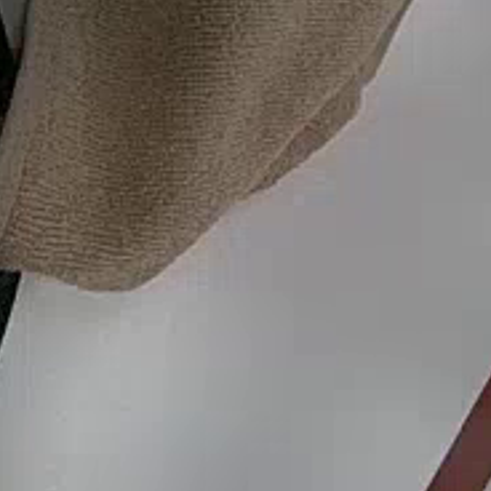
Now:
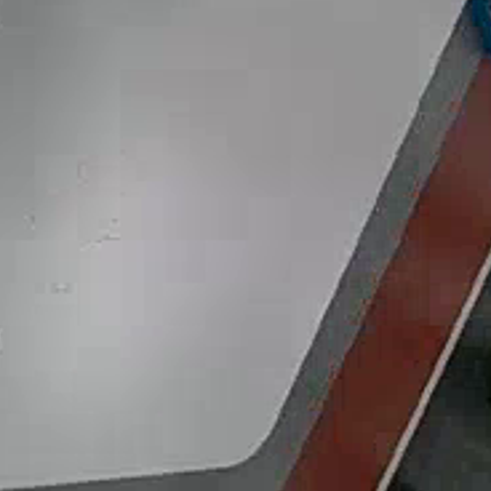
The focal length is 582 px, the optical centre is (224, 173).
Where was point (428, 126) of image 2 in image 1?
hidden
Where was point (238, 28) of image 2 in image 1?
[244, 405]
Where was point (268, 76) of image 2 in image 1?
[275, 447]
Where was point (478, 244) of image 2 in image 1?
out of view
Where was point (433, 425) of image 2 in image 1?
out of view
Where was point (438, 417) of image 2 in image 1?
out of view
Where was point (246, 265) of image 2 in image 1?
out of view
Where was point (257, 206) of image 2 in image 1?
out of view
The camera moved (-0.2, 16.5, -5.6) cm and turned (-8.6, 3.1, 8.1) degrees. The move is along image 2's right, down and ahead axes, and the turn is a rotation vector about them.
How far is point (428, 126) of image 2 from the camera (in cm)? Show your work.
Same point in image 1: hidden, so can't triangulate
Depth ≈ 207.6 cm
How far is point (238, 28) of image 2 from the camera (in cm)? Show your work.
Same point in image 1: (244, 405)
Lens distortion: small
Corrected for the turn = (244, 405) rotated by (8.6, -3.1, -8.1) degrees = (237, 306)
Disparity in y = 306 − 28 = 278 px
Pixels from centre = 306 − 173 = 133 px
Depth = (focal length × move down − pixels from centre × move ahead) / disparity = (582 × 16.5 − 133 × (-5.6)) / 278 = (9603 − (-744.8)) / 278 = 10347.8 / 278 = 37.2 cm
